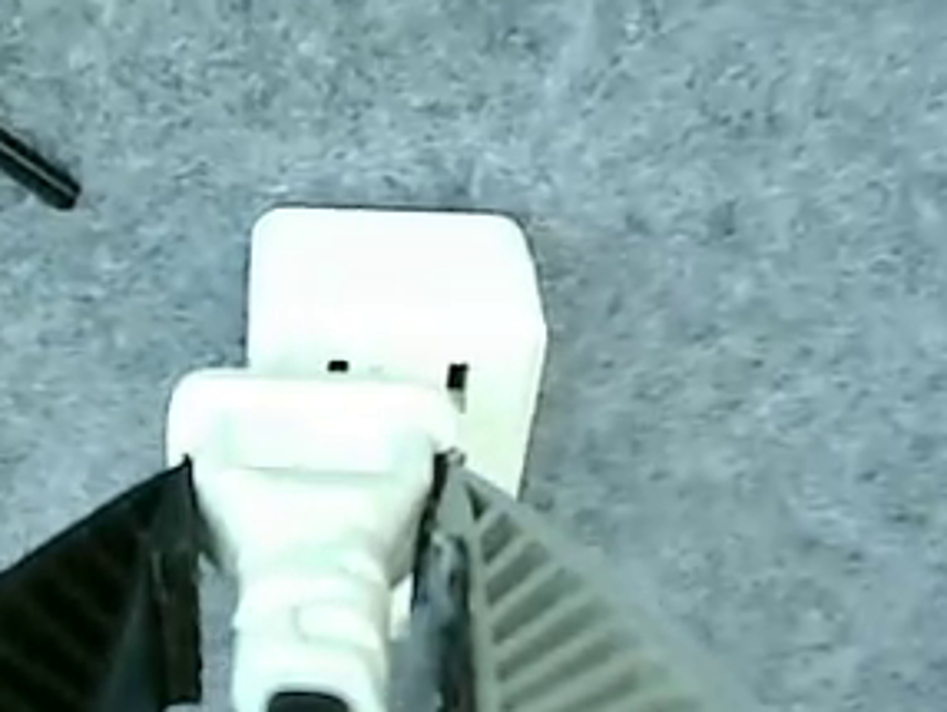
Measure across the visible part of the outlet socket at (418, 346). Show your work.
Actual size ≈ 3.0 cm
Endpoints: (246, 334), (543, 355)
Apparent size = sqrt((543 - 246)^2 + (355 - 334)^2) = 298 px
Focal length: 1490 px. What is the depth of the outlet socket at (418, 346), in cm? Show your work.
Distance = focal length * actual size / apparent size = 1490 * 3.0 / 298 = 15.0 cm
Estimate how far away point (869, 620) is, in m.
0.196
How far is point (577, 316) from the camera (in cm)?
17.2
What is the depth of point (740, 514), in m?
0.187
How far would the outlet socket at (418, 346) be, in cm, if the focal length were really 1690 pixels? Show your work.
Distance = focal length * actual size / apparent size = 1690 * 3.0 / 298 = 17.0 cm
